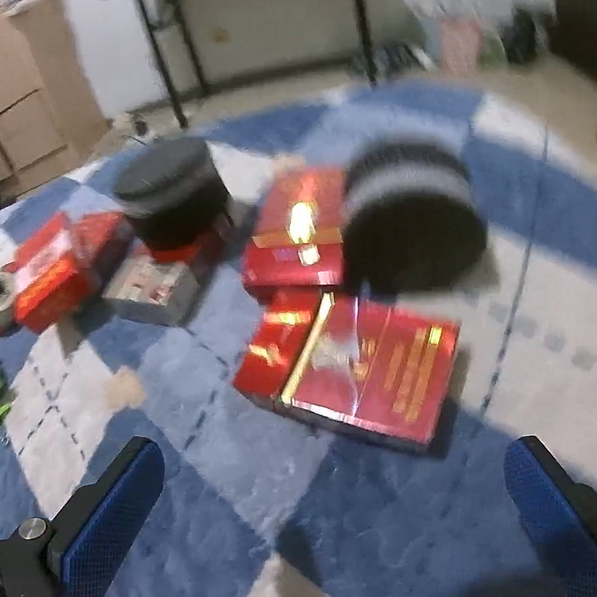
**Question:** Can I get the width of the dark woolly roll in centimetres? Number only.
**Answer:** 7.4

**Question:** How far into the scene is the flat red box, counting from the camera in centimetres? Number only.
**Answer:** 19.8

**Question:** Work out how far the dark woolly roll at (416, 224) is from the flat red box at (376, 379). (Unit: centimetres) Number only.
**Answer:** 8.7

**Question:** Please report the distance between the lens and the dark woolly roll. (Unit: centimetres) Number only.
**Answer:** 22.1

